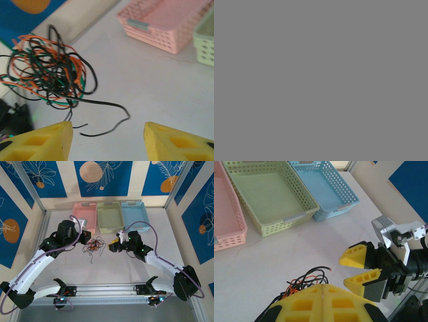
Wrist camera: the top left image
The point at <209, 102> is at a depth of 23 cm.
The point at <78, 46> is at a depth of 57 cm.
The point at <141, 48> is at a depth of 39 cm.
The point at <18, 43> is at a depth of 58 cm.
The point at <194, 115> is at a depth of 23 cm.
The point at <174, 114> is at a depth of 25 cm.
